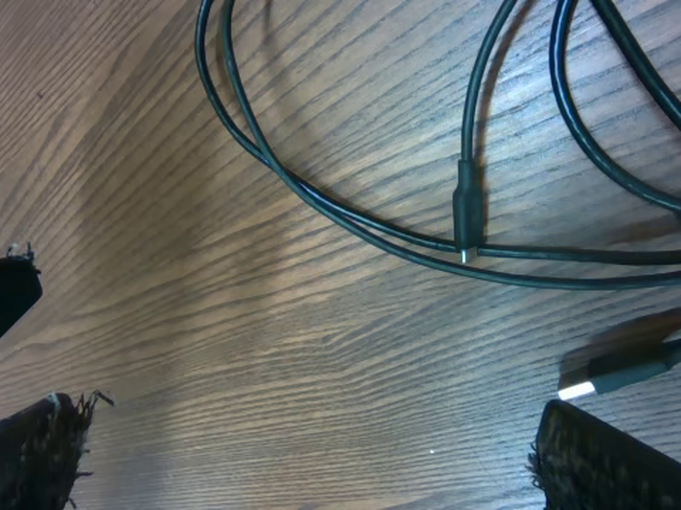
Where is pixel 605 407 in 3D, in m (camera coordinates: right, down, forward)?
(0.104, 0.060, 0.187)

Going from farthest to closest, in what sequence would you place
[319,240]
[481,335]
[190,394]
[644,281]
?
[190,394] → [319,240] → [481,335] → [644,281]

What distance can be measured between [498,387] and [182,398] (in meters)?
0.197

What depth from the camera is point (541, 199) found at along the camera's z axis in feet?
0.594

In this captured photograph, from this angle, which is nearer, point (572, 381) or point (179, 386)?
point (572, 381)

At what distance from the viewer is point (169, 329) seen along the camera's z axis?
28.6 cm

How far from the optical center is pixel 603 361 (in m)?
0.184

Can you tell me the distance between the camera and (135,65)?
0.253 m

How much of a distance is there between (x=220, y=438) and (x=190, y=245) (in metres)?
0.124

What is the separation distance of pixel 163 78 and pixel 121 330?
0.555ft

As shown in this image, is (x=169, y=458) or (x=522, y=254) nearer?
(x=522, y=254)

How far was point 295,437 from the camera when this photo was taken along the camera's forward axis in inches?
10.21

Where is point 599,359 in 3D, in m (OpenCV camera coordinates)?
(0.101, 0.041, 0.184)

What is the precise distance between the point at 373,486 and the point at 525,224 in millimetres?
157

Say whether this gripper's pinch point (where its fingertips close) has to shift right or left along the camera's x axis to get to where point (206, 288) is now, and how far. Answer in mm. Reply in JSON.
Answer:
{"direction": "left", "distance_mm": 73}

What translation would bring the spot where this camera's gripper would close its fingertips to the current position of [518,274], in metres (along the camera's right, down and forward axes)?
(0.077, -0.027, 0.096)

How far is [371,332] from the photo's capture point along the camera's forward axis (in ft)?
0.738

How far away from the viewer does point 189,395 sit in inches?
11.45

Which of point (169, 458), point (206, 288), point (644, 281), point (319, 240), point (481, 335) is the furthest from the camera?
point (169, 458)

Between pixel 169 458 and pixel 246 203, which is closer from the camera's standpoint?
pixel 246 203

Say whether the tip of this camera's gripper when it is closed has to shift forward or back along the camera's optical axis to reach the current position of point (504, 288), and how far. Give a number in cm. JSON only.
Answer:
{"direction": "forward", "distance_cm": 9.9}

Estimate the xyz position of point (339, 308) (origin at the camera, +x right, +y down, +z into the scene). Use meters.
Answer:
(-0.001, 0.026, 0.230)

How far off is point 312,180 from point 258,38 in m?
0.073

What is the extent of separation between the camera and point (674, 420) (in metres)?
0.177

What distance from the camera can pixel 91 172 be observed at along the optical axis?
28.7 cm

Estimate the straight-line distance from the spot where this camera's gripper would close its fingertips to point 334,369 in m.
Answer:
0.146

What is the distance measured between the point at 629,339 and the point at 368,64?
0.151m
